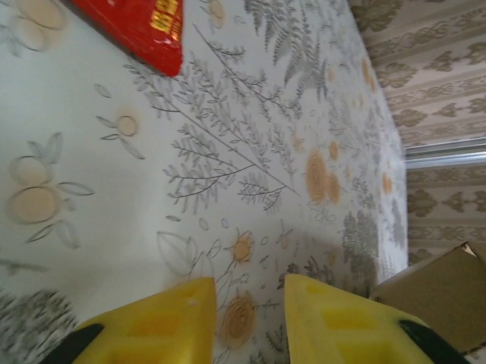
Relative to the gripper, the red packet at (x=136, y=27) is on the left.
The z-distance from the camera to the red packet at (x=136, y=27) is 111 mm.
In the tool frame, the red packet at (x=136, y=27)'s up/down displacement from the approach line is 76 mm up.
